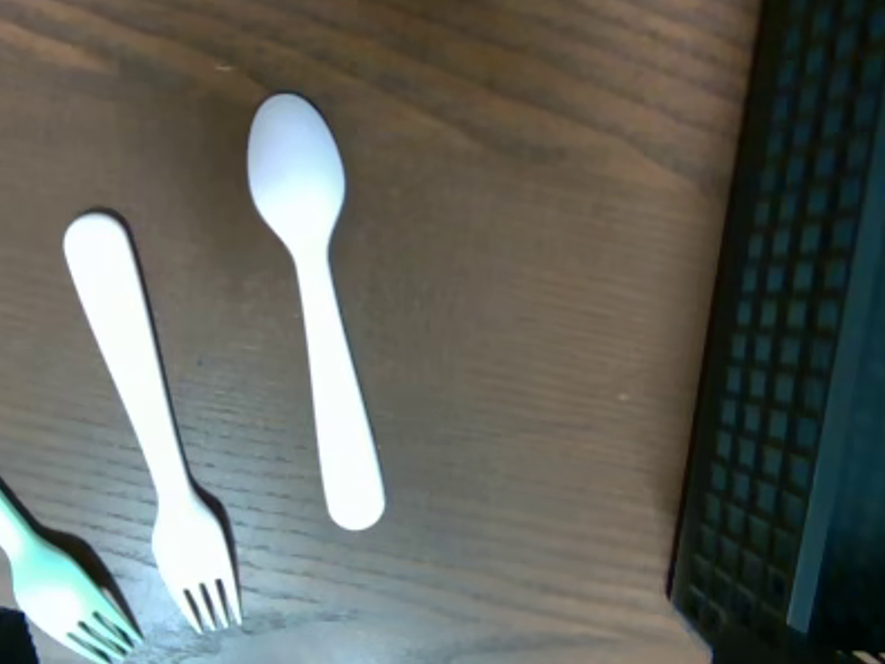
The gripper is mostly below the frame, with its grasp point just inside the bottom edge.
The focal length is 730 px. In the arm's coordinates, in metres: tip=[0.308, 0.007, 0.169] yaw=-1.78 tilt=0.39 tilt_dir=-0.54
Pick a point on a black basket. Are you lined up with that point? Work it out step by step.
Black basket: pixel (877, 510)
Going straight down, the gripper lands at: (298, 439)
Error right in the image ≈ 0.239 m
Error up in the image ≈ -0.032 m
Image right, in the arm's axes = (cos(yaw), sin(yaw)) = (cos(-1.78), sin(-1.78)) = (-0.208, -0.978)
Image up, in the arm's axes = (-sin(yaw), cos(yaw)) = (0.978, -0.208)
Move = error right × image right + error up × image up = 0.239 × (-0.208, -0.978) + (-0.032) × (0.978, -0.208) = (-0.081, -0.227) m
Goal = tip + move = (0.308, 0.007) + (-0.081, -0.227) = (0.227, -0.220) m
Distance to move = √((-0.081)² + (-0.227)²) = 0.241 m
Lined up (within 0.02 m)? 0.241 ≥ 0.02, so no
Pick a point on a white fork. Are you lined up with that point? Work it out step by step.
White fork: pixel (191, 546)
Going straight down, the gripper lands at: (298, 439)
Error right in the image ≈ -0.041 m
Error up in the image ≈ -0.040 m
Image right, in the arm's axes = (cos(yaw), sin(yaw)) = (cos(-1.78), sin(-1.78)) = (-0.208, -0.978)
Image up, in the arm's axes = (-sin(yaw), cos(yaw)) = (0.978, -0.208)
Move = error right × image right + error up × image up = -0.041 × (-0.208, -0.978) + (-0.040) × (0.978, -0.208) = (-0.031, 0.048) m
Goal = tip + move = (0.308, 0.007) + (-0.031, 0.048) = (0.277, 0.055) m
Distance to move = √((-0.031)² + 0.048²) = 0.057 m
Lined up (within 0.02 m)? 0.057 ≥ 0.02, so no
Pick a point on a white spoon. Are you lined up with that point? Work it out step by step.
White spoon: pixel (296, 164)
Going straight down, the gripper lands at: (298, 439)
Error right in the image ≈ -0.002 m
Error up in the image ≈ 0.099 m
Image right, in the arm's axes = (cos(yaw), sin(yaw)) = (cos(-1.78), sin(-1.78)) = (-0.208, -0.978)
Image up, in the arm's axes = (-sin(yaw), cos(yaw)) = (0.978, -0.208)
Move = error right × image right + error up × image up = -0.002 × (-0.208, -0.978) + 0.099 × (0.978, -0.208) = (0.097, -0.019) m
Goal = tip + move = (0.308, 0.007) + (0.097, -0.019) = (0.405, -0.012) m
Distance to move = √(0.097² + (-0.019)²) = 0.099 m
Lined up (within 0.02 m)? 0.099 ≥ 0.02, so no
